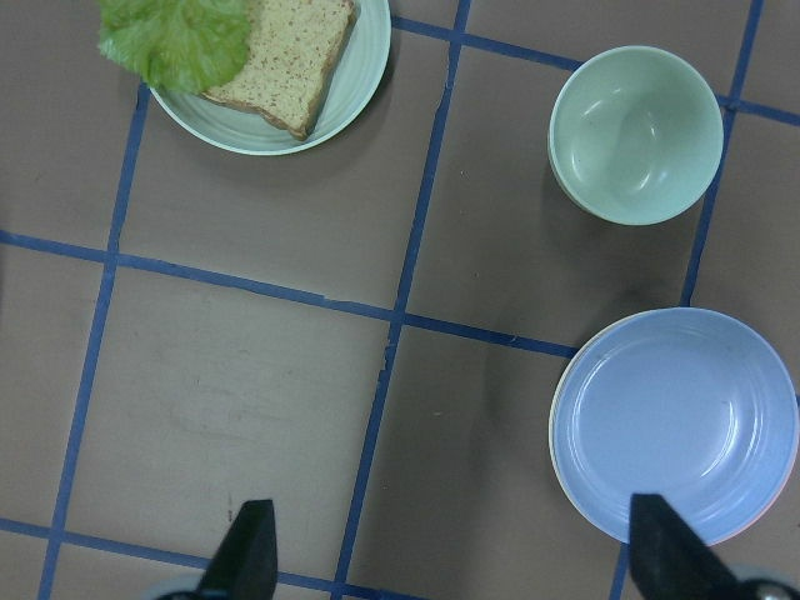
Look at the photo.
Give me the side offset to the cream plate at (231, 130), measured from the fingertips.
Answer:
152 mm left.
Give me the side offset to the blue plate at (676, 403), measured from the fingertips.
Answer:
223 mm right.
Would a 100 mm advance of the TCP along its approach vector fall short of the blue plate at (676, 403)?
Answer:
Yes.
What's the approach distance from the fingertips to the cream plate at (231, 130)?
Answer:
328 mm.
